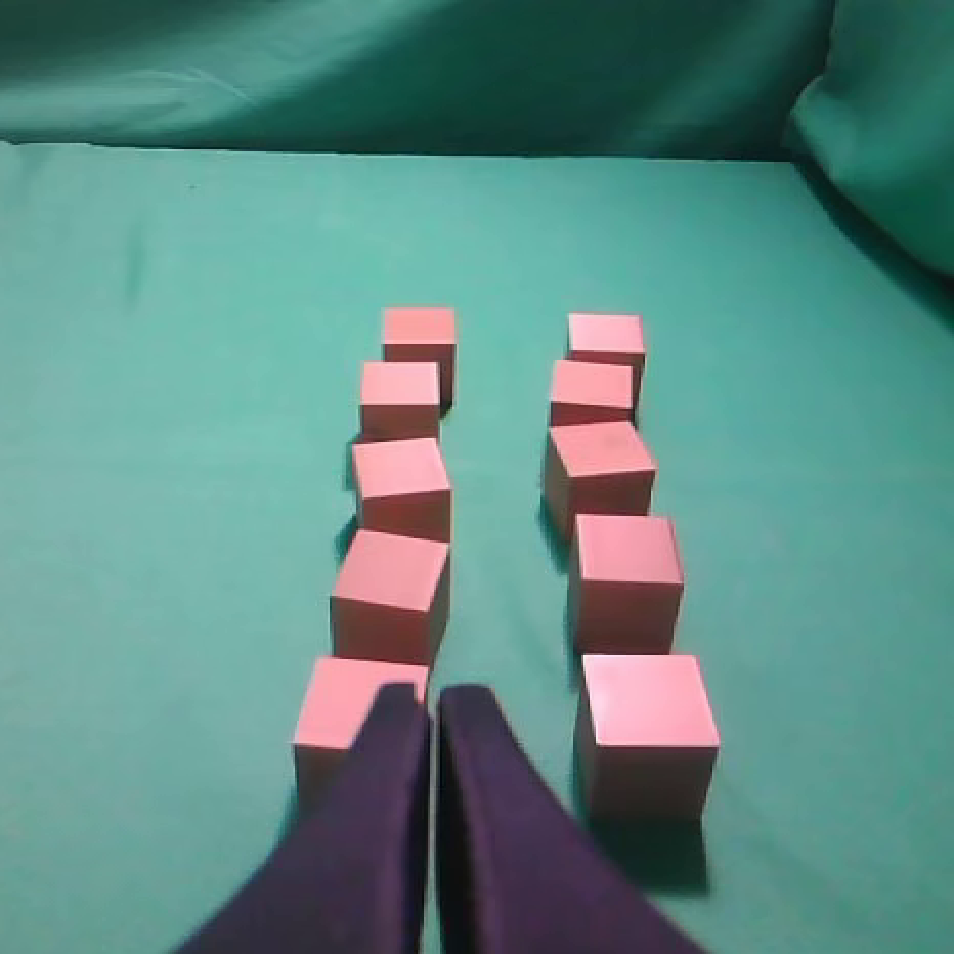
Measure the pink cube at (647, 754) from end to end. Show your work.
Physical span: about 4.0 cm
Endpoints: (647, 656), (647, 817)
Apparent span = 817 - 656 = 161 px
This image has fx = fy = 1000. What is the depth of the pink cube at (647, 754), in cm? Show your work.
Depth = focal length * physical span / apparent span = 1000 * 4.0 / 161 = 24.8 cm
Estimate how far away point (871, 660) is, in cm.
29.8
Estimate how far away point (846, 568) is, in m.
0.330
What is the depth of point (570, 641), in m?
0.302
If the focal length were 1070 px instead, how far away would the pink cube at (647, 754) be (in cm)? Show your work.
Depth = focal length * physical span / apparent span = 1070 * 4.0 / 161 = 26.6 cm
